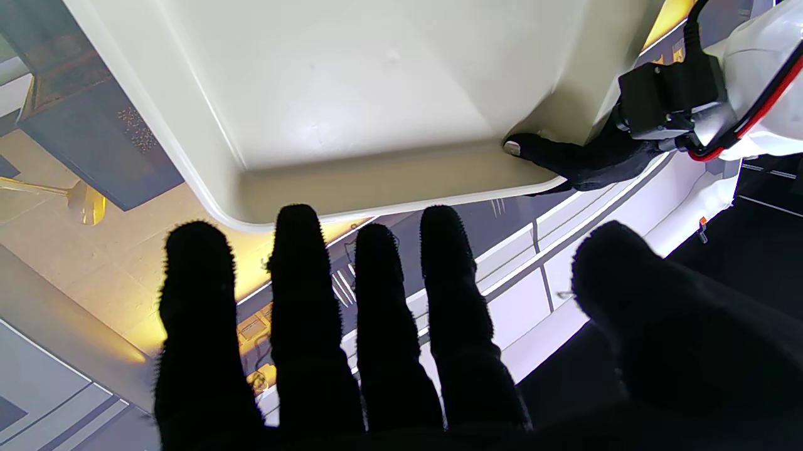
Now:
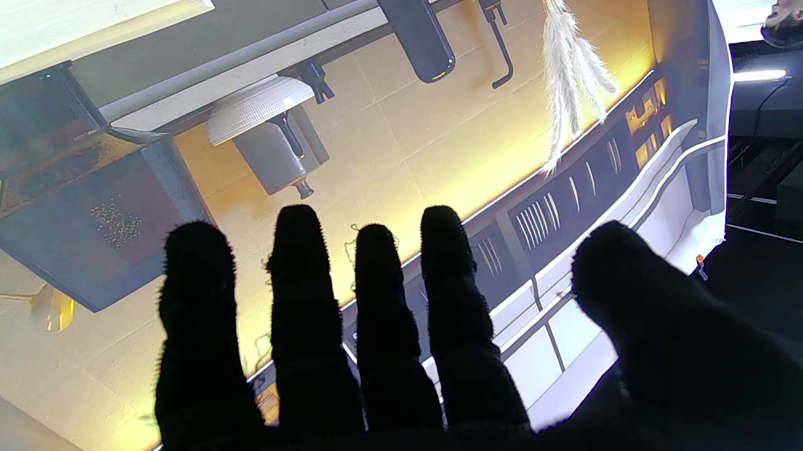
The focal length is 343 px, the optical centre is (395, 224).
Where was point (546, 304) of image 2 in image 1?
[543, 248]
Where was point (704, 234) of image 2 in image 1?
[712, 197]
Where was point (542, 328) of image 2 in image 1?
[537, 269]
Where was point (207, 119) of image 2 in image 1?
hidden
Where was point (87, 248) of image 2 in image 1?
[116, 149]
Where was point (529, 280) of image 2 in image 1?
[530, 223]
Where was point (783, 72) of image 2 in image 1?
out of view
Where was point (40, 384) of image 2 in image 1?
[78, 271]
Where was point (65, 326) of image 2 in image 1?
[98, 220]
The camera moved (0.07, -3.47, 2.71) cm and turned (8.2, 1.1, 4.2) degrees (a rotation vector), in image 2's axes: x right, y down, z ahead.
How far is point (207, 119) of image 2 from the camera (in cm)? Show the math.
In image 1: hidden, so can't triangulate
Depth by eye ≈ 43.0 cm
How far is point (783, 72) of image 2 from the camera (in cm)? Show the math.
In image 1: out of view, so can't triangulate
Depth by eye ≈ 293.9 cm
